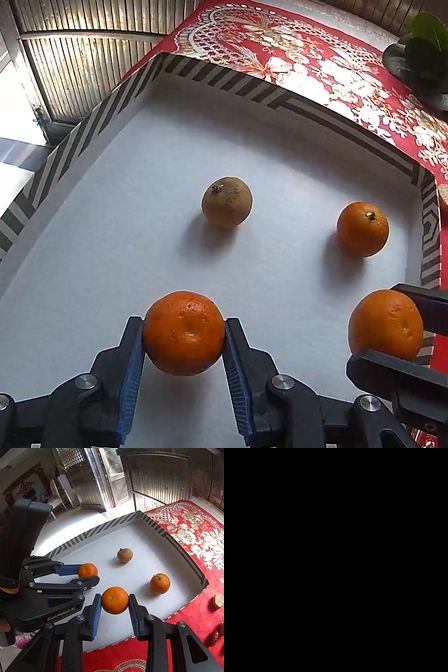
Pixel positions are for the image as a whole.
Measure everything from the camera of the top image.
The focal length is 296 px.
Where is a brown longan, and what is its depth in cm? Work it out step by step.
Position in the image: (227, 201)
Endpoints: (206, 218), (248, 186)
Size in pixels = sqrt((248 - 206)**2 + (218 - 186)**2) = 53 px
Physical size ~ 2.8 cm
Distance = focal length * physical size / size in pixels = 296 * 2.8 / 53 = 15.6 cm
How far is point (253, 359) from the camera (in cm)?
9.1
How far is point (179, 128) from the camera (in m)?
0.193
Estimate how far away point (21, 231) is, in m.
0.142
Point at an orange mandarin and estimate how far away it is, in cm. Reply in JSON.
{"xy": [183, 332], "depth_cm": 10.4}
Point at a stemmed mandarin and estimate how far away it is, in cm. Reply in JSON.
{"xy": [362, 229], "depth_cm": 13.9}
